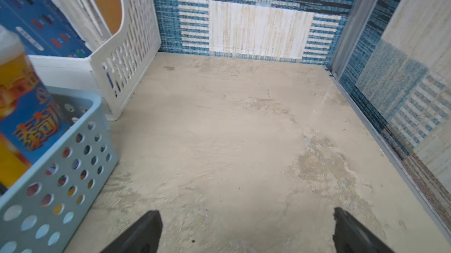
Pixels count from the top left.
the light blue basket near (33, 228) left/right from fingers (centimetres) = left by 15.5
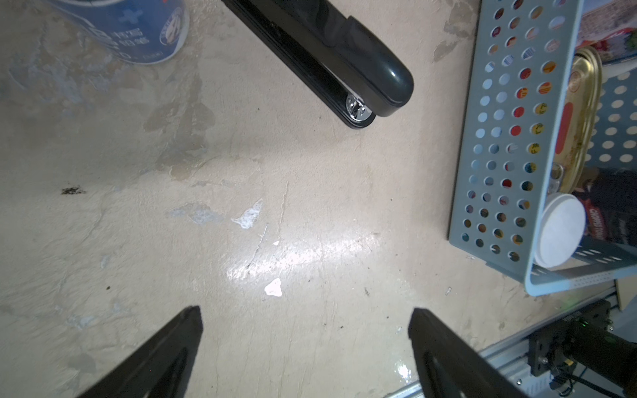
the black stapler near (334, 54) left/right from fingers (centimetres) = right by 1.7
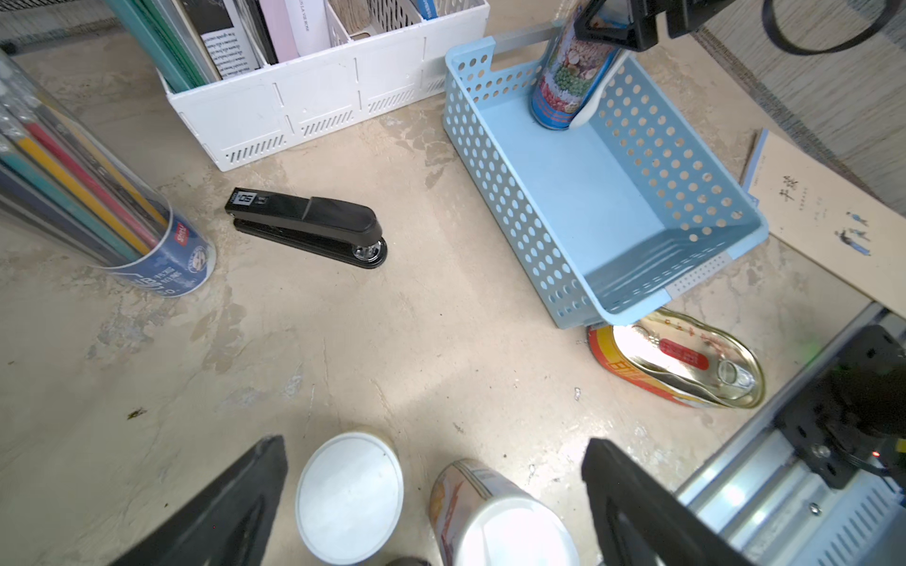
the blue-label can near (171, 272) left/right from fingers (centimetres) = left by 21.6
